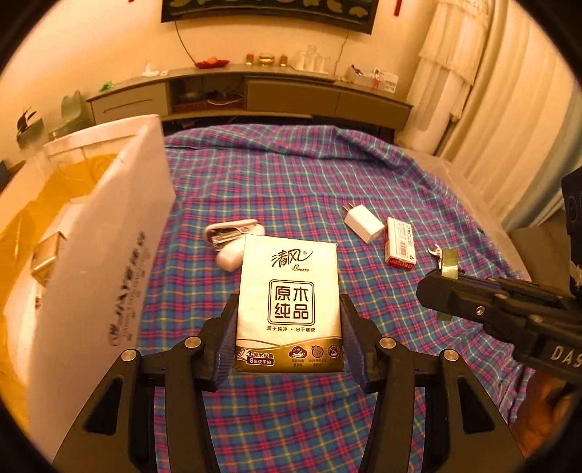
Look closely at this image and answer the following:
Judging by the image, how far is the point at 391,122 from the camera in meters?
1.348

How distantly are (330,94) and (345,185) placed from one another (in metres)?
1.184

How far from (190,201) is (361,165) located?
0.301 meters

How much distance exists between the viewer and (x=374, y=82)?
127.5 centimetres

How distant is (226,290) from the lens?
0.671 feet

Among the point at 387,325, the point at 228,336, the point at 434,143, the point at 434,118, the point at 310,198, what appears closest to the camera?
the point at 228,336

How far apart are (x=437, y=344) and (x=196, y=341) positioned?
237mm

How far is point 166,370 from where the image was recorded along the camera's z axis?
0.192ft

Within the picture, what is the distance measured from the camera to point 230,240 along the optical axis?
0.714 feet

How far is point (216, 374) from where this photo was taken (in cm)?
6.7

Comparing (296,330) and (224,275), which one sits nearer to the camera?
(296,330)

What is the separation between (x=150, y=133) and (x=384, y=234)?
0.299 m

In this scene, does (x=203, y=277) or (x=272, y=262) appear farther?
(x=203, y=277)

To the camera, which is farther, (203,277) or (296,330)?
(203,277)

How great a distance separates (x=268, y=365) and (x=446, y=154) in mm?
2047

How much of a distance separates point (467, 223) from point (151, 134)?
0.465 metres

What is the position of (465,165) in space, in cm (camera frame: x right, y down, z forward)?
(139.5, -59.5, 128.7)

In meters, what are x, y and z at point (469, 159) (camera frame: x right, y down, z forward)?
(1.406, -0.636, 1.228)

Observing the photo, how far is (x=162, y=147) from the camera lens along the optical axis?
0.668 ft

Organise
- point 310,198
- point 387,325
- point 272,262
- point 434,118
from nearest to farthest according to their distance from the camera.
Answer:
point 272,262 < point 387,325 < point 310,198 < point 434,118

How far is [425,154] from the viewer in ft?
1.666

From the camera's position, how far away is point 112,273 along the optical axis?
125 millimetres

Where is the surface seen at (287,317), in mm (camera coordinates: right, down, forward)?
(0, 36, 102)
